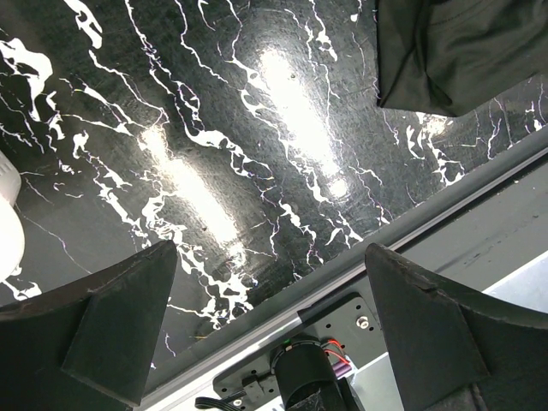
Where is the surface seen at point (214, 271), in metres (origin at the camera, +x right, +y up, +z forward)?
(-0.061, -0.062, 0.334)

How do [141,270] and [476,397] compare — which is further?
[141,270]

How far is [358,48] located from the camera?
11.31 inches

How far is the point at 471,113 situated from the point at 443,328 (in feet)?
1.05

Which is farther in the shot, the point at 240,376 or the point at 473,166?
the point at 240,376

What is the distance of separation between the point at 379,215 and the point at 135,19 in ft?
0.92

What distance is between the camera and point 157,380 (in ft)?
1.23

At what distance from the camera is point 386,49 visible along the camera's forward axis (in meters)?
0.29

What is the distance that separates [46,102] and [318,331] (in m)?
0.34

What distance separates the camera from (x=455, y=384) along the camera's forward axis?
3.07 inches

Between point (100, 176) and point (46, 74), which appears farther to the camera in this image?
point (100, 176)

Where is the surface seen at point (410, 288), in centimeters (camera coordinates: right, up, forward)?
(4.2, -2.5, 10.4)

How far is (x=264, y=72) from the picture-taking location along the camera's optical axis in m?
0.28

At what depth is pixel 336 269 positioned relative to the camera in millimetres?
382

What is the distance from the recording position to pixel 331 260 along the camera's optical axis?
369 millimetres

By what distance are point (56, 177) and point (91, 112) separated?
6.3 cm

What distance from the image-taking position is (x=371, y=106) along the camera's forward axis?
1.010 ft

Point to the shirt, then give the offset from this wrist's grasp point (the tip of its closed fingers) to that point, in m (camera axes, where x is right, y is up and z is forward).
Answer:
[462,51], offset (0.149, 0.143, 0.110)
